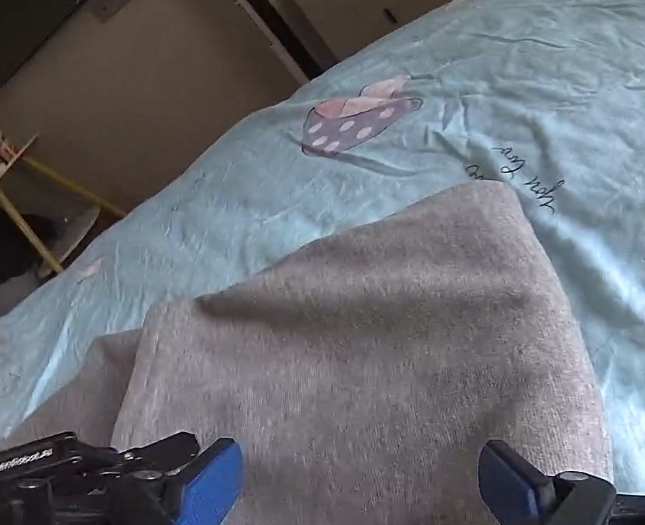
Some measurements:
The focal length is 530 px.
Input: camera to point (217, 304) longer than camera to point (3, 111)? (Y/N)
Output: N
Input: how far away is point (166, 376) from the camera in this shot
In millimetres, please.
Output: 307 millimetres
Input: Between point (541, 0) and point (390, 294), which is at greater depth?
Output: point (541, 0)
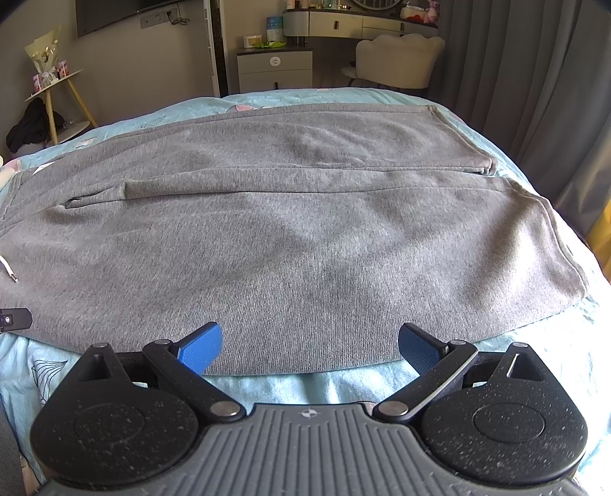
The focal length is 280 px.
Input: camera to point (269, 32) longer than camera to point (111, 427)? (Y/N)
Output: Y
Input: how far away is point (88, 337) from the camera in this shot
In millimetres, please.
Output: 186 millimetres
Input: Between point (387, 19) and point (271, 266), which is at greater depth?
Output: point (387, 19)
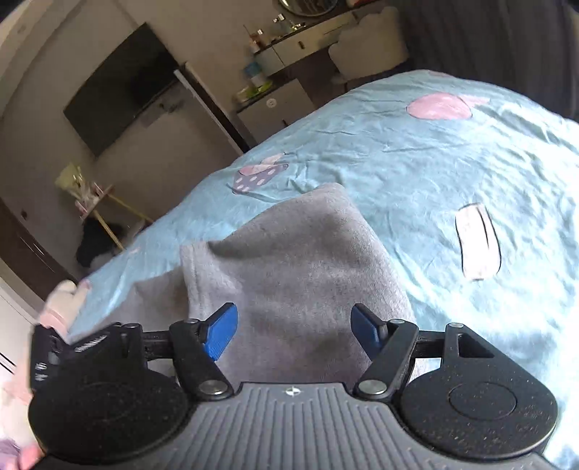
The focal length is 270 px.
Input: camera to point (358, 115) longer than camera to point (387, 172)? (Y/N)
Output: Y
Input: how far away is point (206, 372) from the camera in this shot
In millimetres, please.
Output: 62 millimetres
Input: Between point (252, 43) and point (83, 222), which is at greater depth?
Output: point (83, 222)
